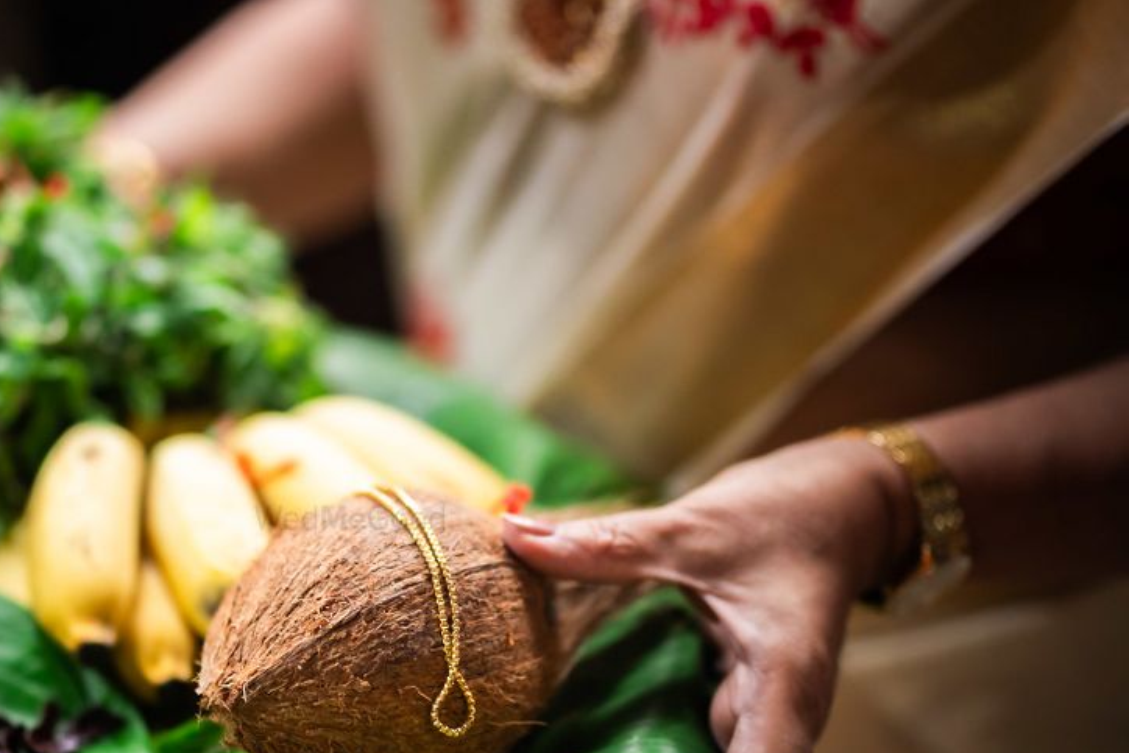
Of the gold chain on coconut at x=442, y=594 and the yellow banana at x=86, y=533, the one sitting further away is the yellow banana.
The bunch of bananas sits 24.2 in from the camera.
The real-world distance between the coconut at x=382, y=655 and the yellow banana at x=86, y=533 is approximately 6.2 in.
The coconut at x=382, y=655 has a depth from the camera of 19.8 in.
